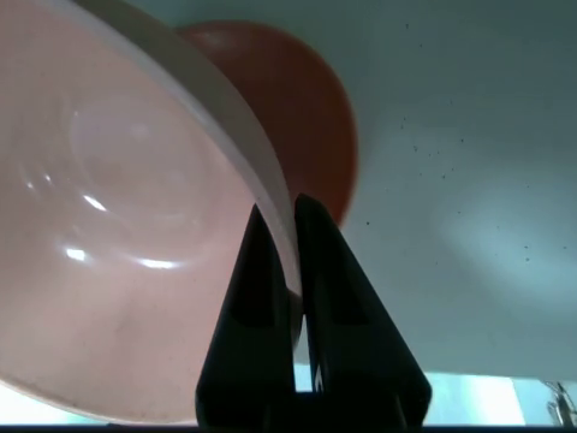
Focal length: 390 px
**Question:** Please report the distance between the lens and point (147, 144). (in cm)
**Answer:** 13.1 centimeters

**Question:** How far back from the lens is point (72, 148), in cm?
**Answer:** 13.7 centimeters

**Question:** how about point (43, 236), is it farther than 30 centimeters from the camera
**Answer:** no

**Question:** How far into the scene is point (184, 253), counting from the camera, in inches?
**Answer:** 5.9 inches

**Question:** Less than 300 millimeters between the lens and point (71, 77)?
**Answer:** yes

